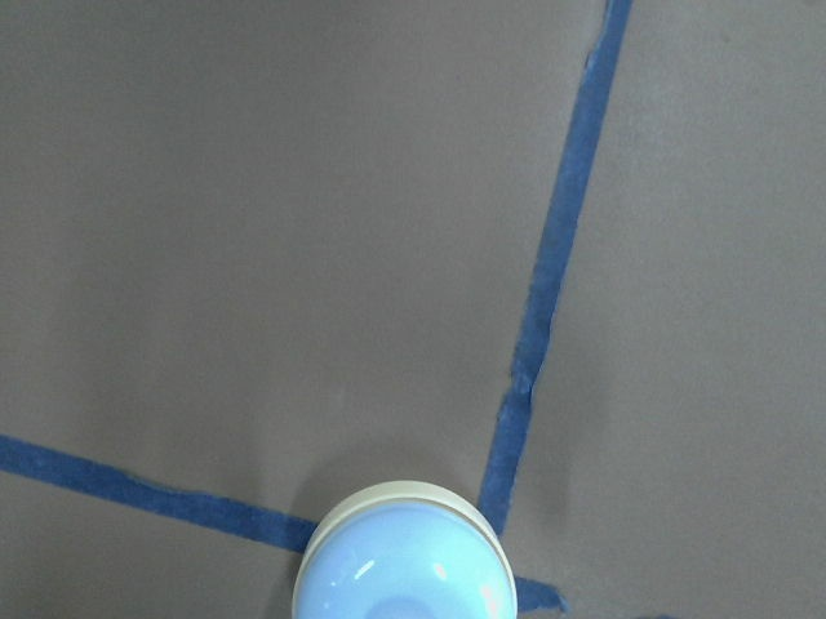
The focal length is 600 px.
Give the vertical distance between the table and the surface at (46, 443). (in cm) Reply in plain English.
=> Relative to the table, the height of the surface at (46, 443) is 0 cm.
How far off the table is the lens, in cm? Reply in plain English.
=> The camera is 18 cm above the table.
